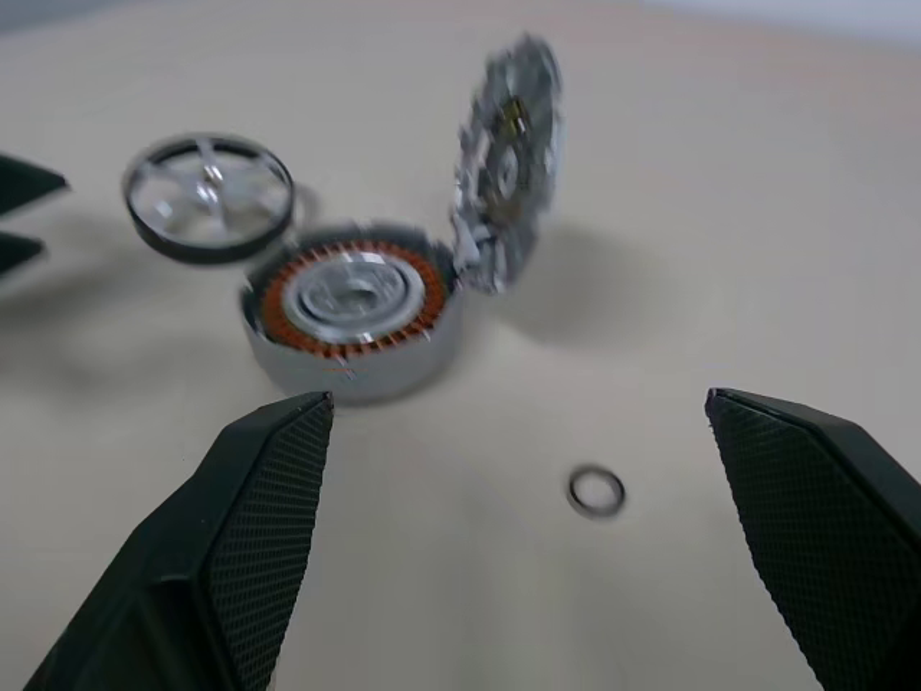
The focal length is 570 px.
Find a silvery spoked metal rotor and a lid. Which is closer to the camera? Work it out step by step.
Silvery spoked metal rotor: pixel (209, 197), depth ~ 28.0 cm
Lid: pixel (510, 137), depth ~ 19.6 cm
Comparison: 19.6 < 28.0
Answer: lid
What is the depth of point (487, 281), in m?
0.209
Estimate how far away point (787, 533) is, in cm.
7.8
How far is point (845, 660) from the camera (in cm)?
6.6
